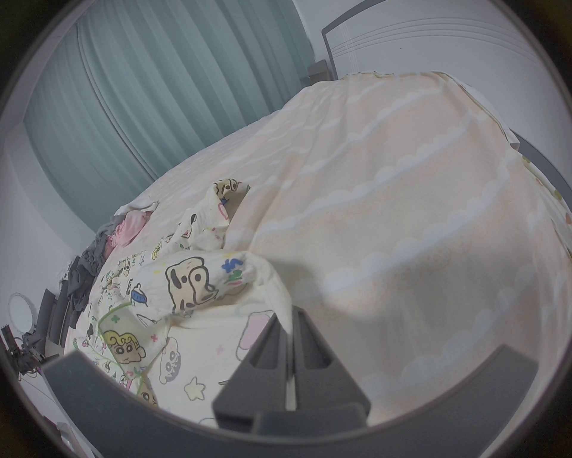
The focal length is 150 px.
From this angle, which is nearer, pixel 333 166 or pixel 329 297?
pixel 329 297

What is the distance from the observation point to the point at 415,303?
0.244 ft

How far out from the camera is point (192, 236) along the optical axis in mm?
177

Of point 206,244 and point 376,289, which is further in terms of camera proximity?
point 206,244

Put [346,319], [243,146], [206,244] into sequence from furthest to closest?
[243,146], [206,244], [346,319]

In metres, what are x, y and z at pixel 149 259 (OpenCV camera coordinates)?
(-0.242, 0.053, 0.214)

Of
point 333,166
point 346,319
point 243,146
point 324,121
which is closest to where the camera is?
point 346,319

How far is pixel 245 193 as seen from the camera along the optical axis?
0.723ft

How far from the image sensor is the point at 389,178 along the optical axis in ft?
0.430

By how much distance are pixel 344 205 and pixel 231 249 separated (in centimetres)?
12.3

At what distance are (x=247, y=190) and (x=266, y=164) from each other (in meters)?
0.090

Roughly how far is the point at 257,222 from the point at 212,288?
96mm

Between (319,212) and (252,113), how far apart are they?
129.9cm

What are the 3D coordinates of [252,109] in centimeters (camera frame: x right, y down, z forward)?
(-26.1, -94.2, 101.4)

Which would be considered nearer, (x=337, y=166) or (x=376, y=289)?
(x=376, y=289)

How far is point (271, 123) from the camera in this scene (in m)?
0.413

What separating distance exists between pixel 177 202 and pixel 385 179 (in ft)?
1.452

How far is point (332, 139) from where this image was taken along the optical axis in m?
0.200

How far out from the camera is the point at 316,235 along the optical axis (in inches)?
5.44

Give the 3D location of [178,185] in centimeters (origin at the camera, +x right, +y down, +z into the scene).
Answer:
(-40.0, -16.1, 49.2)

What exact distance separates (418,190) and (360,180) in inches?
2.29

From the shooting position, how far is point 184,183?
0.473 meters

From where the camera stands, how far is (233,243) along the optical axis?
0.533ft
